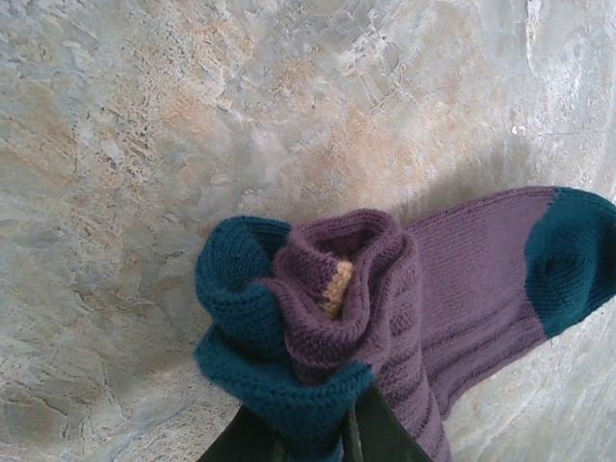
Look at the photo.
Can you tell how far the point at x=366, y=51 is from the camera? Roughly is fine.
110mm
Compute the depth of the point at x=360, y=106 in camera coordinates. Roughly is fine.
113mm
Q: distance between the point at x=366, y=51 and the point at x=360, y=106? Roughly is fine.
16mm
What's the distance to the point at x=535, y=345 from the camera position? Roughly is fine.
159mm
